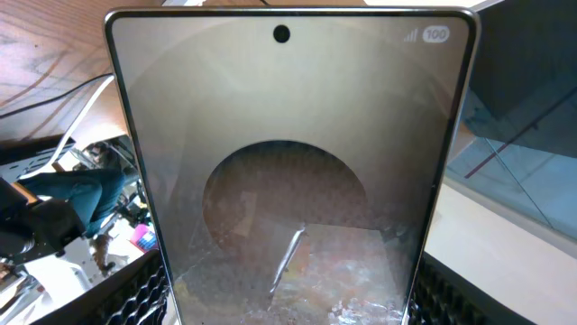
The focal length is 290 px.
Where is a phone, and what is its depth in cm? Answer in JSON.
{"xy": [291, 103], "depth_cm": 6.9}
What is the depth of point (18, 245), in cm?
36.6
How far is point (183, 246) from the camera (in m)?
0.090
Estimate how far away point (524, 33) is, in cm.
66.1
